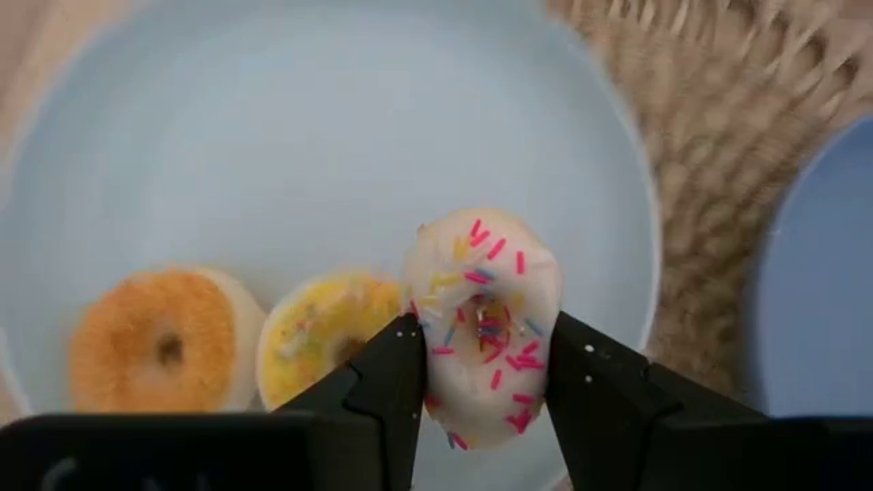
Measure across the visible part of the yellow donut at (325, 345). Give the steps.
Actual span ≈ 4.0 cm
Edge pixels: (256, 371), (388, 276)
Span in the image = √((388 − 256)² + (371 − 276)²) = 163 px
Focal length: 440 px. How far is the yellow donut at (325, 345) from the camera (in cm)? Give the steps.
Depth = focal length × actual span ÷ span in the image = 440 × 4.0 ÷ 163 = 10.8 cm
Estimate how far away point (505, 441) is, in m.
0.094
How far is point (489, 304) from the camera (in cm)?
9.6
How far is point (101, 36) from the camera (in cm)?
12.9
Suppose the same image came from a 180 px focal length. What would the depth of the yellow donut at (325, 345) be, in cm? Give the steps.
Depth = focal length × actual span ÷ span in the image = 180 × 4.0 ÷ 163 = 4.4 cm
